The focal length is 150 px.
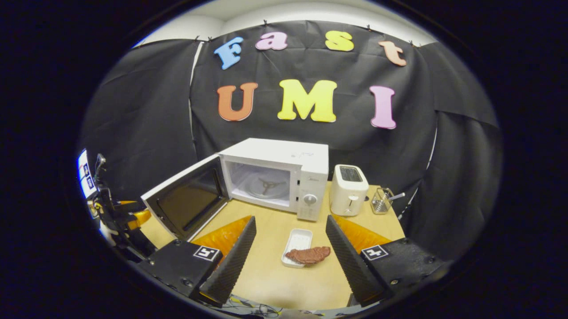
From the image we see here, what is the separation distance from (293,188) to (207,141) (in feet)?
3.018

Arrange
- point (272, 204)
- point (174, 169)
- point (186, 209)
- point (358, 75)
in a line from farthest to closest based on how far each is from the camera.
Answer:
point (174, 169), point (358, 75), point (272, 204), point (186, 209)

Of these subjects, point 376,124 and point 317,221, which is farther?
point 376,124

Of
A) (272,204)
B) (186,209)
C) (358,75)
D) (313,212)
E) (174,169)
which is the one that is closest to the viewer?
(186,209)

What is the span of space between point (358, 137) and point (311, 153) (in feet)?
1.461

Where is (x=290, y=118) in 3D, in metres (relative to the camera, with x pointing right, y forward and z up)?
(0.031, 0.858, 0.323)

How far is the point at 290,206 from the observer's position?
514 mm

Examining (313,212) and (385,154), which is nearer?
(313,212)

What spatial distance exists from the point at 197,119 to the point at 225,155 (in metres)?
0.781

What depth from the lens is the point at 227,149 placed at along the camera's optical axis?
0.573 m

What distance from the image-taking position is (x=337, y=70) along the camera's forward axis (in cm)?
68.2

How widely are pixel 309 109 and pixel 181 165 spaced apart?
1.019 metres

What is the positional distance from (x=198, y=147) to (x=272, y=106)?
2.436 feet

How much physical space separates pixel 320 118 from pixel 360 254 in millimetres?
870

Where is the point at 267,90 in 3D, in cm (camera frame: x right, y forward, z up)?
(-11.9, 78.9, 52.3)

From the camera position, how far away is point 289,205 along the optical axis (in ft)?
1.692

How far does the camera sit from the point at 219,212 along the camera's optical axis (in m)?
0.514

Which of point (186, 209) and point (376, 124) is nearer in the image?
point (186, 209)

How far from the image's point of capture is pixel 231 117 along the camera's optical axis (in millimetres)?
905

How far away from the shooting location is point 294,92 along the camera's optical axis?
803 mm

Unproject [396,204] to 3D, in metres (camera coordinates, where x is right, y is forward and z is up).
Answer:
(0.900, 0.852, -0.390)

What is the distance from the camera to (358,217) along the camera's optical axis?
50.2 cm

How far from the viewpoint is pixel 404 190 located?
0.768m
